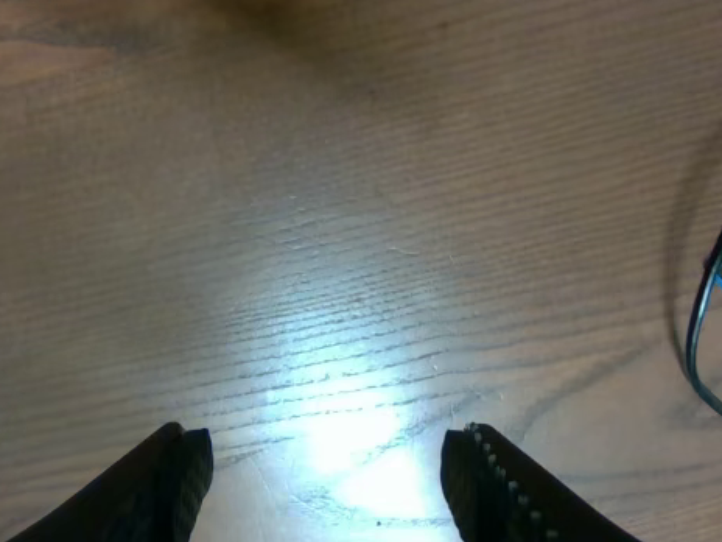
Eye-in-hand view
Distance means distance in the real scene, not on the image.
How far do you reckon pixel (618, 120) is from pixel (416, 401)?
15.3 cm
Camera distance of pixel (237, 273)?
21.6 cm
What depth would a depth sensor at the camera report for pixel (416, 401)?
24.4 cm
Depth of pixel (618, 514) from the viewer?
28.0 cm
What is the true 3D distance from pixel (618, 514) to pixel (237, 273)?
24.2 cm
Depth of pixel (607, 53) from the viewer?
21.6 cm
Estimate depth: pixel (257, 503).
24.6 cm
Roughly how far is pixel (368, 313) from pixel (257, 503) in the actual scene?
11.2 cm
